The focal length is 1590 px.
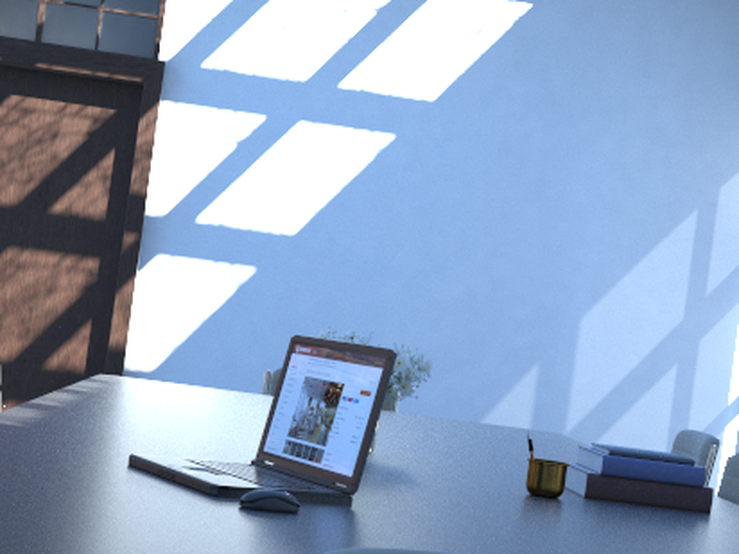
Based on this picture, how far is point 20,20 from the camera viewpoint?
883 cm

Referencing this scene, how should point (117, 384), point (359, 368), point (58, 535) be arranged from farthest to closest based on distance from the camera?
point (117, 384)
point (359, 368)
point (58, 535)

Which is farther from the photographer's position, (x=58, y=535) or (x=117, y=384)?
(x=117, y=384)

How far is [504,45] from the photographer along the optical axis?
9.07 meters

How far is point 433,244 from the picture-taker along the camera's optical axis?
901 centimetres

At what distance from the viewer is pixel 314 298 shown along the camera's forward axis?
8.96 meters

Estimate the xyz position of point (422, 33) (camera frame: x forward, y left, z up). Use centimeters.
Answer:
(904, -30, 138)

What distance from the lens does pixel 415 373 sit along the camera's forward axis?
3.95 m

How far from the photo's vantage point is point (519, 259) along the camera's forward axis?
356 inches

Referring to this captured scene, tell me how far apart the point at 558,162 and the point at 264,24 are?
1837mm

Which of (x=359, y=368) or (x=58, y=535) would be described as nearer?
(x=58, y=535)

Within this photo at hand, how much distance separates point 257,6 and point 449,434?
4.37 m

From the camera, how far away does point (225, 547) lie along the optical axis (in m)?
2.10

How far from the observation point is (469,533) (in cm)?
260

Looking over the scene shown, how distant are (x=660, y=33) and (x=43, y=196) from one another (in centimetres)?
362

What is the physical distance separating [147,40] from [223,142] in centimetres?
69

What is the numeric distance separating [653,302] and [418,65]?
1908 mm

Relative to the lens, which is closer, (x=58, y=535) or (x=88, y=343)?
(x=58, y=535)

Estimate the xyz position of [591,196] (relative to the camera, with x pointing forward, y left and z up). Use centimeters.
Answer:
(909, -127, 46)

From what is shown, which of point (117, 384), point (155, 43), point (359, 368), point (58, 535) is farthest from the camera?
point (155, 43)

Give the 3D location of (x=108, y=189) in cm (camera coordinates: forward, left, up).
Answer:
(895, 146, 49)

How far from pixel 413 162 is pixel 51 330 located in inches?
88.2

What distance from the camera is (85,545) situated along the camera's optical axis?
6.45 ft
